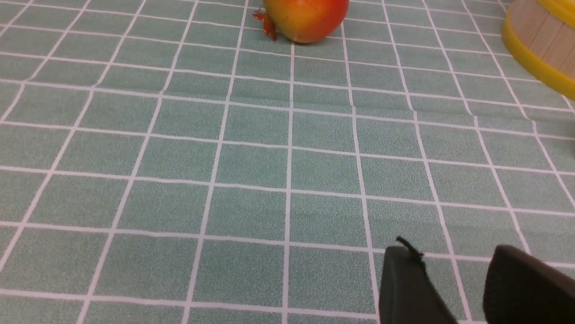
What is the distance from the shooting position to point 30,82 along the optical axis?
307 millimetres

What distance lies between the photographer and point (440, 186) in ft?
0.931

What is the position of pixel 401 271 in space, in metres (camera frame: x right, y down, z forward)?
(0.026, 0.025, 0.099)

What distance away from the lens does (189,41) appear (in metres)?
0.372

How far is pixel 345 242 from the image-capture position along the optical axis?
24.3 cm

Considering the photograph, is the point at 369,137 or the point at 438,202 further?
the point at 369,137

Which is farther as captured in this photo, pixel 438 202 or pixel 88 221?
pixel 438 202

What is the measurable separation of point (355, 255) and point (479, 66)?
0.846 feet

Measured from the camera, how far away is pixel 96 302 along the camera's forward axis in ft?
0.657

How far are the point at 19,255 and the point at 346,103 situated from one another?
0.771ft

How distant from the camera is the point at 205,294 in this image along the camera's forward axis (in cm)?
21.0

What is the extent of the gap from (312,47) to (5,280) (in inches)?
11.41

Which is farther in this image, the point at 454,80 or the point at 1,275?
the point at 454,80

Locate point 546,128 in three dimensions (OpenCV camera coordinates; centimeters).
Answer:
(20.5, -2.6, 34.6)

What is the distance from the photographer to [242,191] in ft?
0.851

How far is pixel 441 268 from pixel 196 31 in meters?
0.280

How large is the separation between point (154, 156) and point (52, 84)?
105 millimetres

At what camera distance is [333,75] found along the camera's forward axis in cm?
36.2

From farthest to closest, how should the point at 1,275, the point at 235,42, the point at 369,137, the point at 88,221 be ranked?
the point at 235,42 > the point at 369,137 > the point at 88,221 > the point at 1,275

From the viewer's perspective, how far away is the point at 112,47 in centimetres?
35.1

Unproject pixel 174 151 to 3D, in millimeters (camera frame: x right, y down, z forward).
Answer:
(-72, -6, 275)

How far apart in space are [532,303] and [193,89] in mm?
275

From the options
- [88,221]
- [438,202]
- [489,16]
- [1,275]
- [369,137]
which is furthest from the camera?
[489,16]
